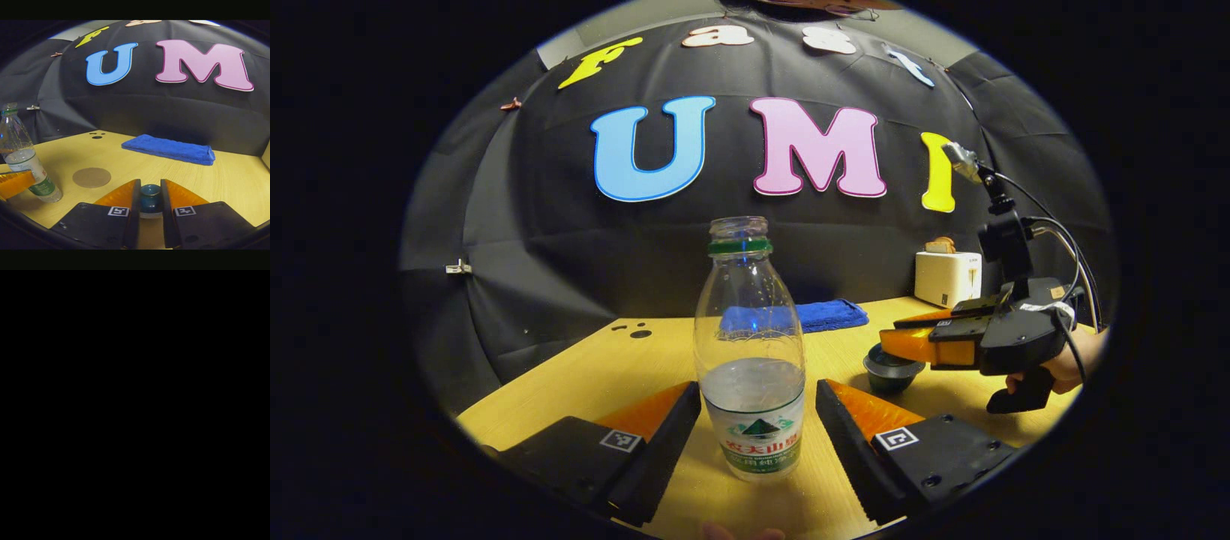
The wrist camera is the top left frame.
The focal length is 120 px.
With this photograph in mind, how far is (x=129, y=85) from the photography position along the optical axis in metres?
0.52

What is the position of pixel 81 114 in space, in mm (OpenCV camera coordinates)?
(-377, -159, 772)

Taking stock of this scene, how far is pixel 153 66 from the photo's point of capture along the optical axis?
1.408 feet

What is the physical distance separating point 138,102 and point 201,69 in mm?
317

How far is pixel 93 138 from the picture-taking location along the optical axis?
0.62m

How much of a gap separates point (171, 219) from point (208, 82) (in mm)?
472

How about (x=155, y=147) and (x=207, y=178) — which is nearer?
(x=207, y=178)

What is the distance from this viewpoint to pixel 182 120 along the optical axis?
18.32 inches

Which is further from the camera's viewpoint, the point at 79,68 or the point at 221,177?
the point at 79,68

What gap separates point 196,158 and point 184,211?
13.30 inches

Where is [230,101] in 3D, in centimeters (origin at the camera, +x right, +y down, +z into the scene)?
(34.9, -14.6, 32.3)

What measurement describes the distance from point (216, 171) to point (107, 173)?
321 mm

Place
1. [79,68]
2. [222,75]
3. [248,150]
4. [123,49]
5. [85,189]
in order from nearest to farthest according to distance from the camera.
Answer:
[85,189] < [222,75] < [248,150] < [123,49] < [79,68]

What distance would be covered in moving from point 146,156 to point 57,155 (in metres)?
0.35

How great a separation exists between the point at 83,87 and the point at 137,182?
74.7 centimetres

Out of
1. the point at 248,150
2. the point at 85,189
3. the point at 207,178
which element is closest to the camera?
the point at 85,189

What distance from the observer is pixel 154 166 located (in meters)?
0.35

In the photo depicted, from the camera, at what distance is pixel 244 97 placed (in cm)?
28.2

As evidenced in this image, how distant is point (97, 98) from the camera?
640 mm

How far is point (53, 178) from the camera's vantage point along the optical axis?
247mm

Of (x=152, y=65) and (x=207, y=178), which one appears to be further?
(x=152, y=65)

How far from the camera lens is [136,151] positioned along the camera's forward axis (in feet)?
1.51

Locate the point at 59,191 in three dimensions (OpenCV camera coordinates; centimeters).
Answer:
(-16.8, 13.4, 19.4)
